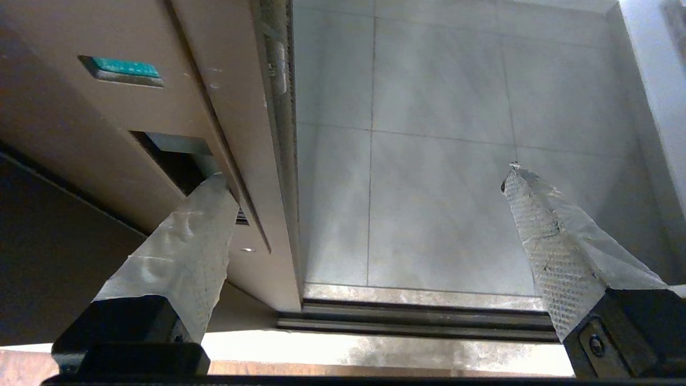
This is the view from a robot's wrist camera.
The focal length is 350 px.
Question: Estimate the true distance between pixel x=660, y=235 and pixel x=628, y=16. (Unit: feet)
Answer: 3.4 feet.

Question: Depth reading at the floor track at x=417, y=319, in feet?
Answer: 3.9 feet.

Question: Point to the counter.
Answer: Not in the image.

Question: At which pixel can you see any balcony floor tiles, and how far away, in feet?
Answer: x=439, y=204, 4.4 feet

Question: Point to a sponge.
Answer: Not in the image.

